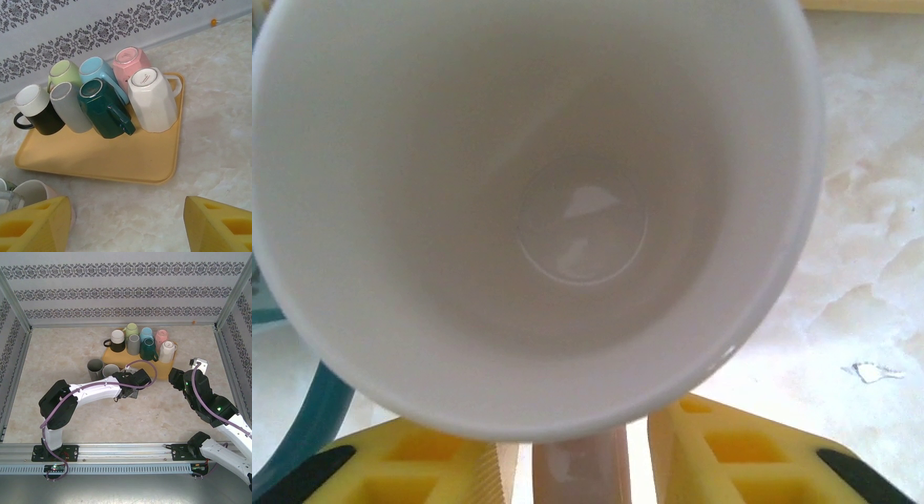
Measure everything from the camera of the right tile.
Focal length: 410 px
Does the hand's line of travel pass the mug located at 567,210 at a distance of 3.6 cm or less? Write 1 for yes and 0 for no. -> 1
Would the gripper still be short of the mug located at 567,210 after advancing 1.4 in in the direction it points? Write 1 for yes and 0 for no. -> 1
